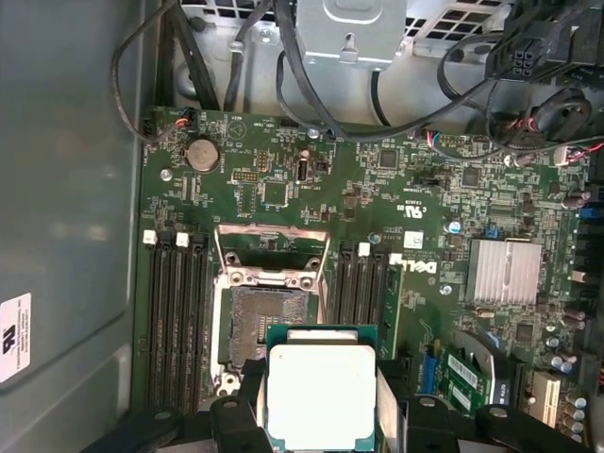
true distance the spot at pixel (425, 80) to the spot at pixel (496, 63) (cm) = 7.1
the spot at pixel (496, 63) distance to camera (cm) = 20.0
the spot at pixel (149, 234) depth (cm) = 23.3
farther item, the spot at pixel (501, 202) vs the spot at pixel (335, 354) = spot at pixel (501, 202)
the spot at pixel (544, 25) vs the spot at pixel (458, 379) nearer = spot at pixel (544, 25)
